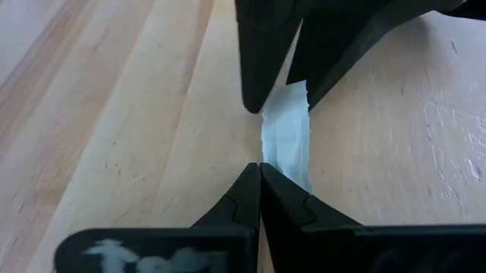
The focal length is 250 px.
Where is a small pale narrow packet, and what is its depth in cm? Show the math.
Position in the image: (286, 133)
Edges: (261, 139), (309, 137)
Size in pixels = √((309 - 261)² + (139 - 137)²) = 48 px
Actual size ≈ 1.8 cm
Distance = focal length × actual size / size in pixels = 250 × 1.8 / 48 = 9.4 cm
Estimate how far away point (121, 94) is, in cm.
10.5
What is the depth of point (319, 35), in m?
0.091
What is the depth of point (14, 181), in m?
0.091
